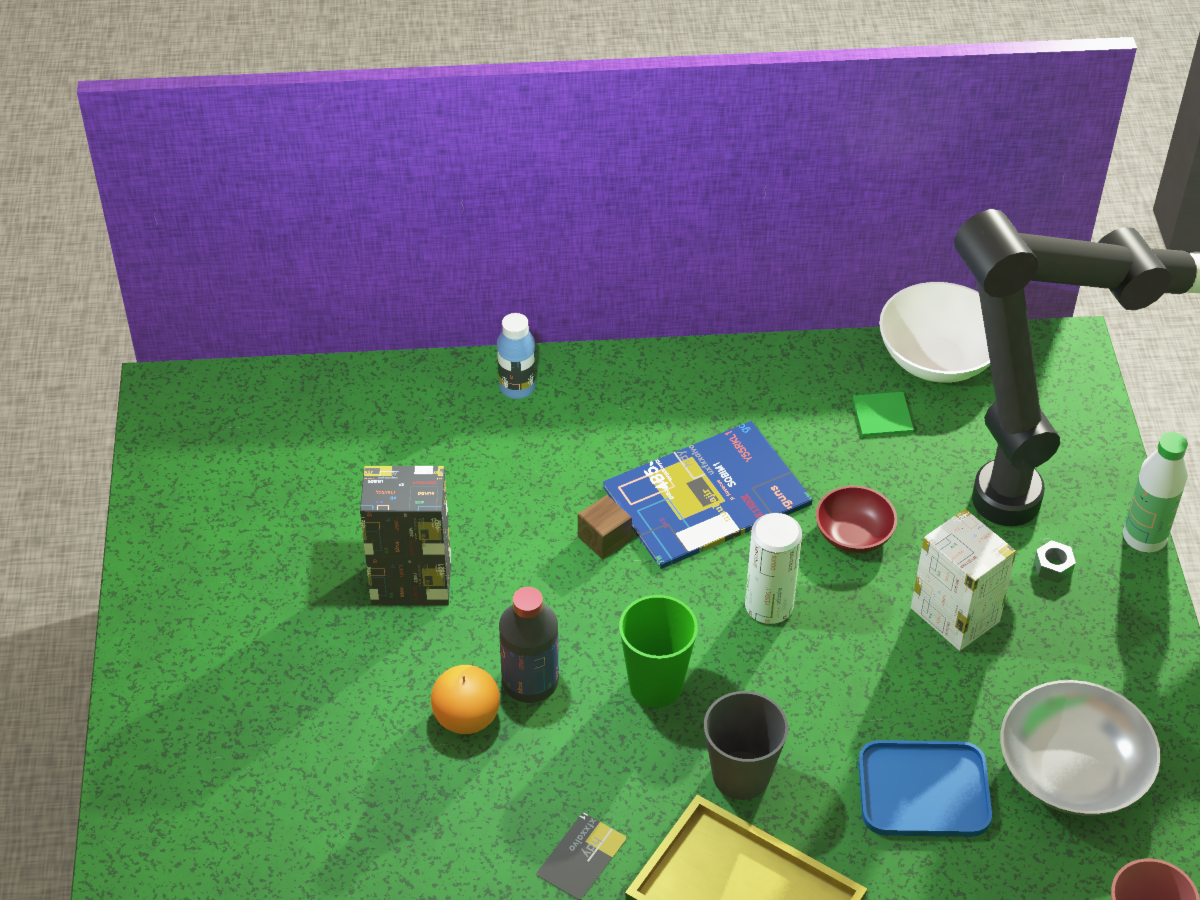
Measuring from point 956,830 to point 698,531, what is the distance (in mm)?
460

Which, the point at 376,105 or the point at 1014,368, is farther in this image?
the point at 376,105

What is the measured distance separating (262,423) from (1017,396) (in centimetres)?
87.7

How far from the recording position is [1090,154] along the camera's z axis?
8.807 feet

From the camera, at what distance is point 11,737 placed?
305.6 cm

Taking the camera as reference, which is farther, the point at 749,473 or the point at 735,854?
the point at 749,473

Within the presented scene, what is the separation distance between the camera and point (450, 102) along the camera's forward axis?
255.1 cm

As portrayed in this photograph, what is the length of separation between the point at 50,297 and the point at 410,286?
1078mm

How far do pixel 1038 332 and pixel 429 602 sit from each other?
836 mm

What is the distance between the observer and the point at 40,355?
353.3 centimetres

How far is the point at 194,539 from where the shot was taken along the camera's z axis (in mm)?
2479

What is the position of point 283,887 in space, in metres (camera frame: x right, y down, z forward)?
(-0.314, 0.434, 2.190)

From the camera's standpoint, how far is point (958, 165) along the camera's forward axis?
8.800 ft

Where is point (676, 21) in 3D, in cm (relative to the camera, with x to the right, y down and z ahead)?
(14.2, -79.7, 410.2)

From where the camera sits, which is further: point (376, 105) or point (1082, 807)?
point (376, 105)

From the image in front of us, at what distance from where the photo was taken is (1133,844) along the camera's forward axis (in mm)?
2227

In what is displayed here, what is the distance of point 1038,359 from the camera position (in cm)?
266.9
